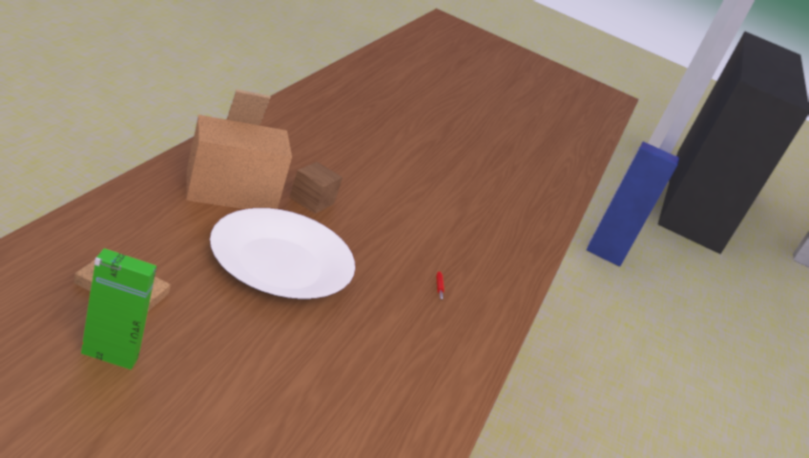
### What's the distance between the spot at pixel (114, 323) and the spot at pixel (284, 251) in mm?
291mm

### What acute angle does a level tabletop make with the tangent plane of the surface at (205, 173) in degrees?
90 degrees

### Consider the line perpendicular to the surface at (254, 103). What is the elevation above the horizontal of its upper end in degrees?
23 degrees

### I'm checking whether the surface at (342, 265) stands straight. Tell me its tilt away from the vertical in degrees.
61 degrees

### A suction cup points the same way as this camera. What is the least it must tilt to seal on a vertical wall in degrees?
31 degrees

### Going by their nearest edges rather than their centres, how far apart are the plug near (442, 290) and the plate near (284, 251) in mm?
116mm

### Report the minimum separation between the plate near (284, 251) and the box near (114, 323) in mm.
153mm

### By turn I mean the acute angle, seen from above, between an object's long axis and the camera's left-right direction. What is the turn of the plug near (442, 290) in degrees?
89 degrees

